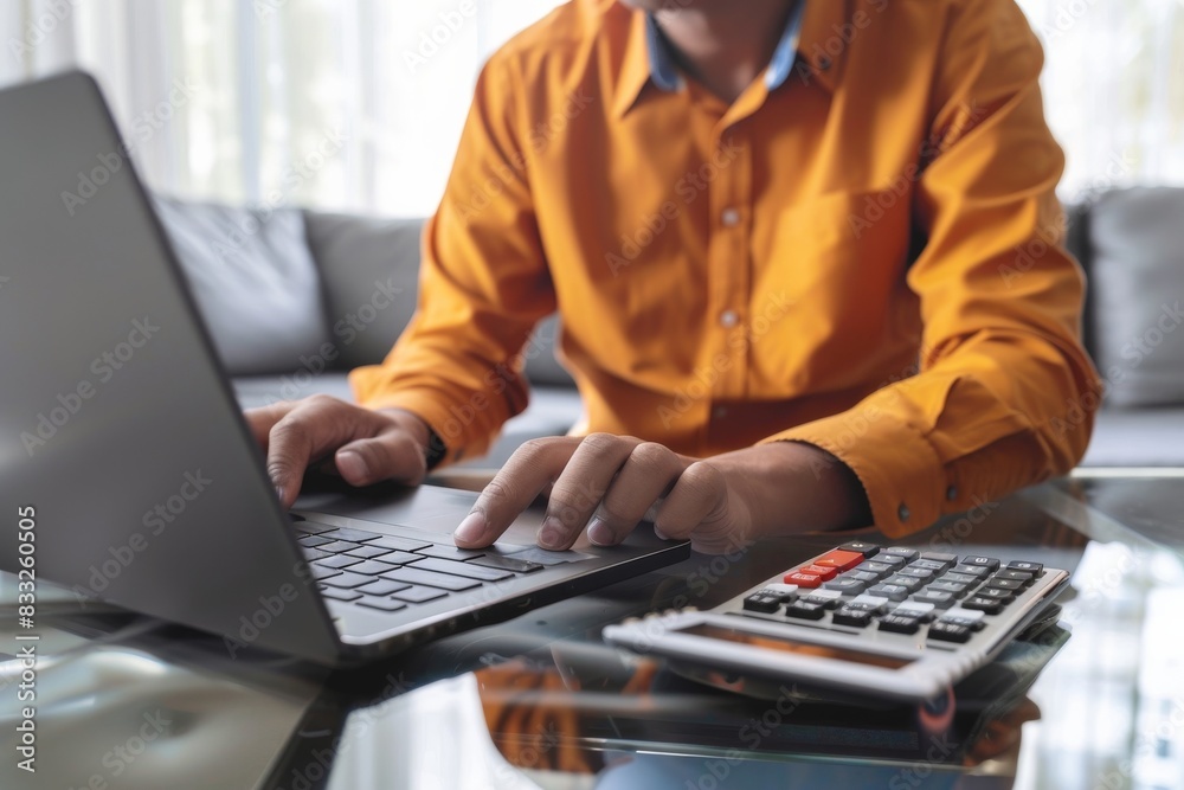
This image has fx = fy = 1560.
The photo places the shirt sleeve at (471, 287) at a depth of 129 centimetres.
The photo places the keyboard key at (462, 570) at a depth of 67 centimetres.
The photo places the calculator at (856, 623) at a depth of 61 centimetres.
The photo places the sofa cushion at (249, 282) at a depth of 228 centimetres.
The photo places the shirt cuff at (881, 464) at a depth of 89 centimetres.
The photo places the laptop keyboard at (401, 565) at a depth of 68 centimetres.
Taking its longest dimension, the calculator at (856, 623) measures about 18 centimetres.
